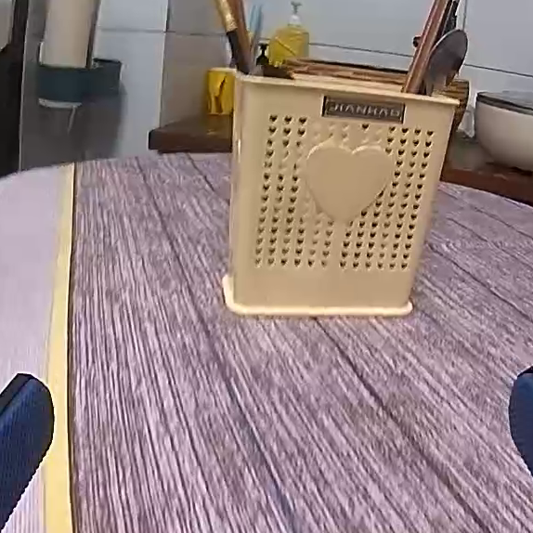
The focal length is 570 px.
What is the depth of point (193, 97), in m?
1.241
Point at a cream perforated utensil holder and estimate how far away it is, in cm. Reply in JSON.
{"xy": [322, 203], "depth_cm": 35.7}
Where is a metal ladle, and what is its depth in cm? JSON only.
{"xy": [443, 55], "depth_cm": 40.8}
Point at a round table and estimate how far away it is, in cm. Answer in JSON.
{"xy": [373, 473], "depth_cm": 23.6}
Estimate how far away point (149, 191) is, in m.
0.620
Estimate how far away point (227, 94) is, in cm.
127.2
